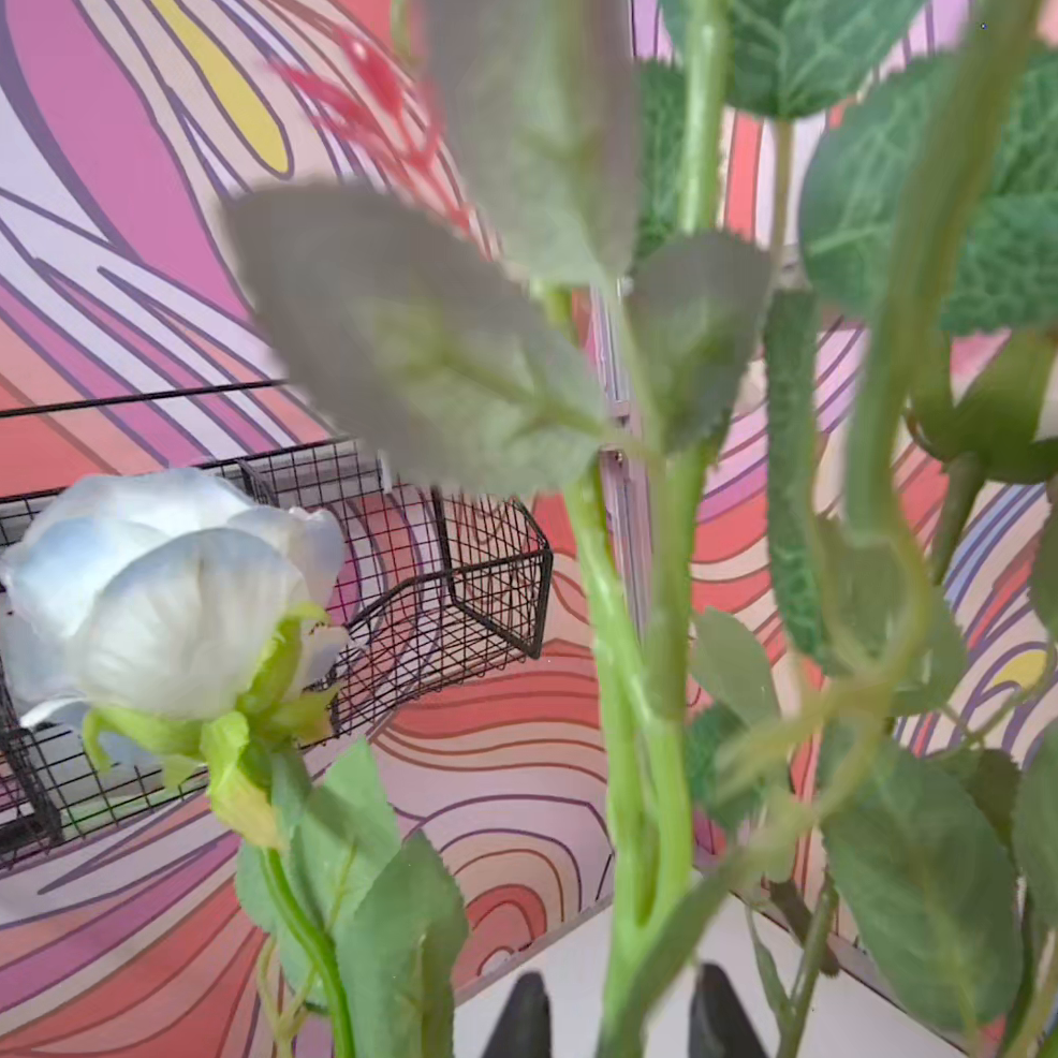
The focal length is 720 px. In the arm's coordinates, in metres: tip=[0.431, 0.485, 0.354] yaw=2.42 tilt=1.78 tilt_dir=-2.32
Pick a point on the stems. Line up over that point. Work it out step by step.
Stems: at (629, 734)
Where the gripper would land: (599, 1006)
Gap right in the picture ~ 0.008 m
Gap up in the picture ~ 0.004 m
Picture right, in the arm's axes = (cos(yaw), sin(yaw)) = (cos(2.42), sin(2.42)) = (-0.751, 0.661)
Picture up, in the arm's axes = (-sin(yaw), cos(yaw)) = (-0.661, -0.751)
Move = gap right * picture right + gap up * picture up = 0.008 * (-0.751, 0.661) + 0.004 * (-0.661, -0.751) = (-0.009, 0.002) m
Target = tip + move = (0.431, 0.485) + (-0.009, 0.002) = (0.422, 0.487) m
Length of the move = sqrt((-0.009)**2 + 0.002**2) = 0.009 m
Lined up to begin with (within 0.02 m)? 0.009 < 0.02, so yes
